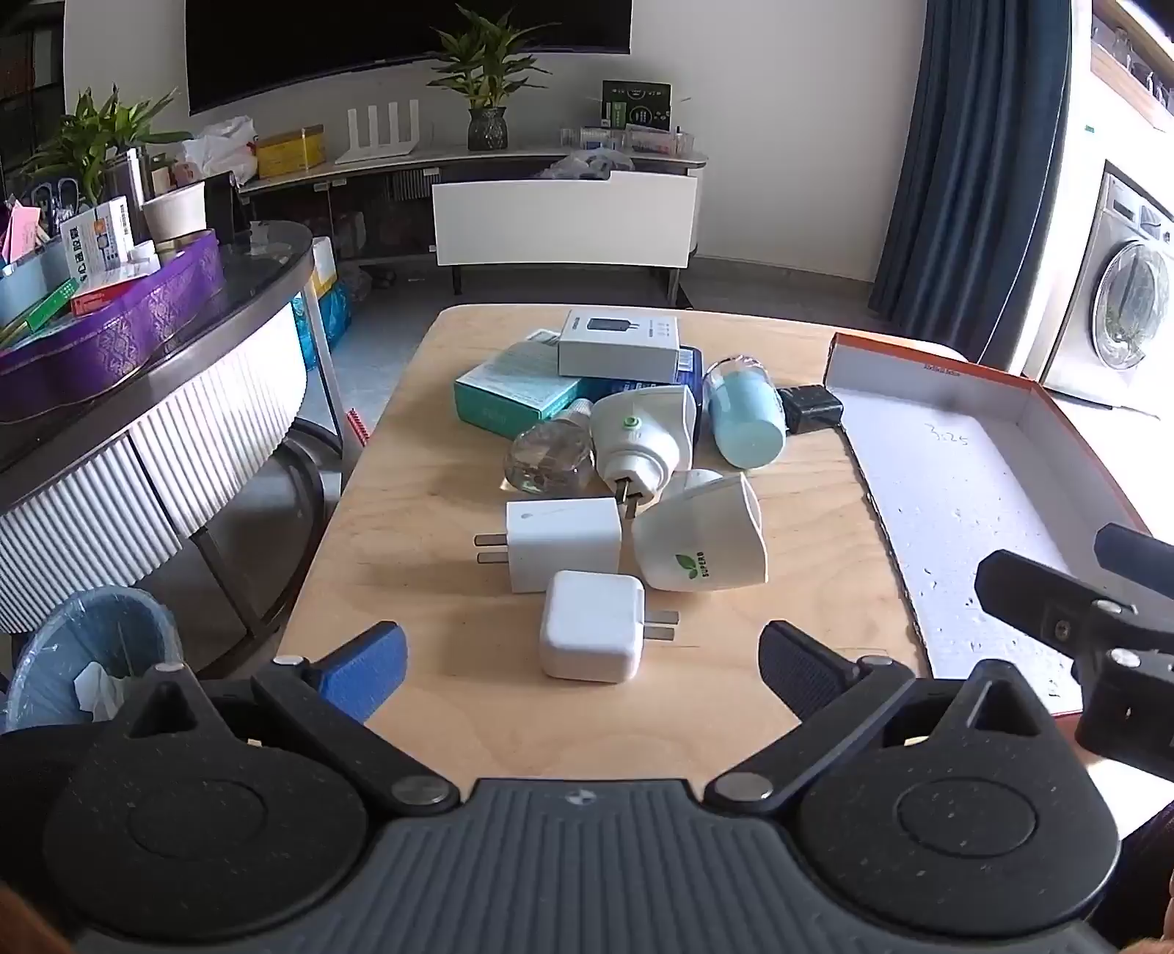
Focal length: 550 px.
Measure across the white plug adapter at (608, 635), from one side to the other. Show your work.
Actual size ≈ 4.3 cm
Edge pixels: (604, 681), (614, 575)
Apparent size = √((614 - 604)² + (681 - 575)²) = 106 px
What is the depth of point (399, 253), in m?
1.235
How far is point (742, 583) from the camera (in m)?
0.227
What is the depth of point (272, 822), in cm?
4.8
